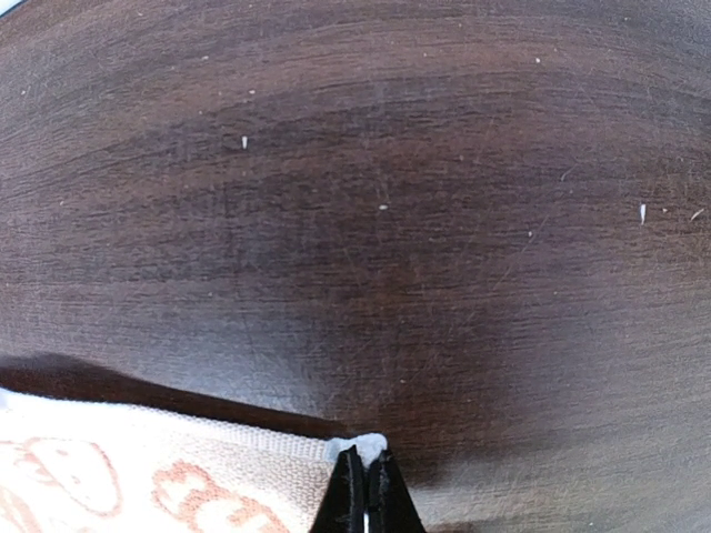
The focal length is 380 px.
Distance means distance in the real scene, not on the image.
Between the point at x=456, y=20 and the point at x=656, y=41, the distance is 6.6 centimetres.
The point at x=474, y=239 is at a depth of 8.6 centimetres.
The segment joining the point at x=374, y=248 and the point at x=170, y=235 has a length of 5.4 centimetres.
The point at x=170, y=235 has a depth from the camera of 9.1 centimetres.
Looking through the camera, the point at x=374, y=248 is about 8.8 centimetres away.
